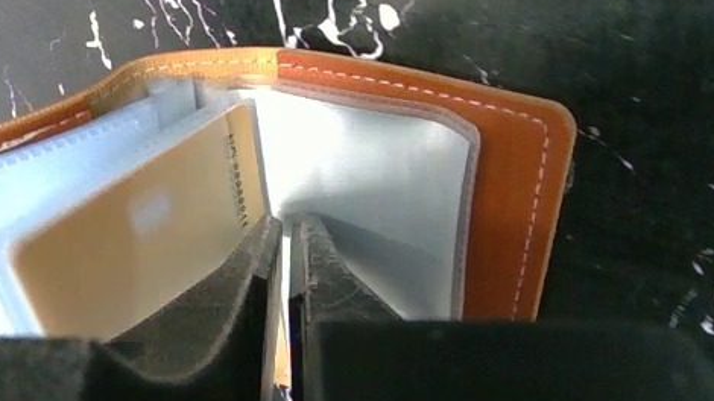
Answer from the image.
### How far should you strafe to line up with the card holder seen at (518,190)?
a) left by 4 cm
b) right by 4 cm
b

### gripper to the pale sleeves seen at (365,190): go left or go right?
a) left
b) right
b

